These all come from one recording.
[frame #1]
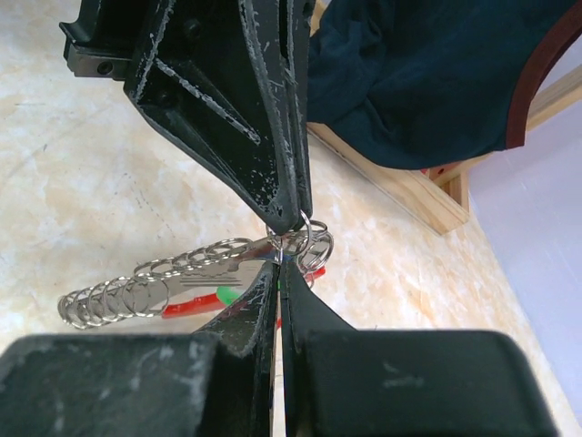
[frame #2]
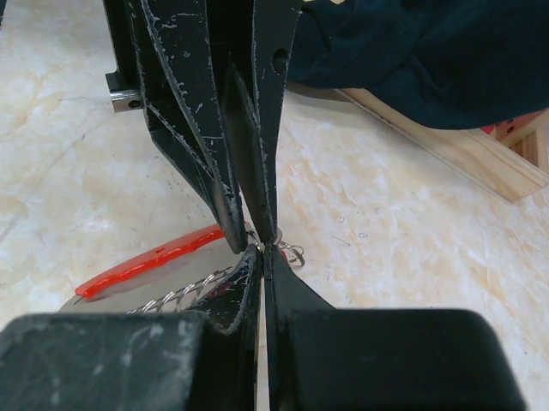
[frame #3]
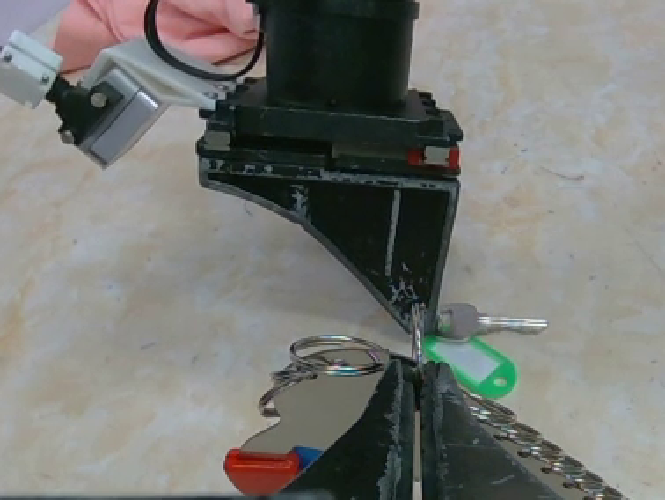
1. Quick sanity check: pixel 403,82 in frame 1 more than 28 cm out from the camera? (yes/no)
Yes.
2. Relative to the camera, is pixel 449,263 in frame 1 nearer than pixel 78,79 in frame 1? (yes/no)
No.
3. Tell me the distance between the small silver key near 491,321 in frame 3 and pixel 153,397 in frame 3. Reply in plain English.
Estimated: 16.5 cm.
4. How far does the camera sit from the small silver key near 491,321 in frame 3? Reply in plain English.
Somewhere near 31.5 cm.
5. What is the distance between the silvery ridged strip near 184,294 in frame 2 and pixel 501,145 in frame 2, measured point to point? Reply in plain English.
About 37.8 cm, straight-line.
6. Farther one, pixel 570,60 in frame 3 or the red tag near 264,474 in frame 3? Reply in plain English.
I think pixel 570,60 in frame 3.
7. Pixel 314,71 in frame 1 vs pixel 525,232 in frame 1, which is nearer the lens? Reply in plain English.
I'd say pixel 314,71 in frame 1.
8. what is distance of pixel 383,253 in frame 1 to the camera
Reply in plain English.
43.1 cm or so.
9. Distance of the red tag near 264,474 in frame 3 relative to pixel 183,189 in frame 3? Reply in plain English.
The distance is about 29.5 cm.
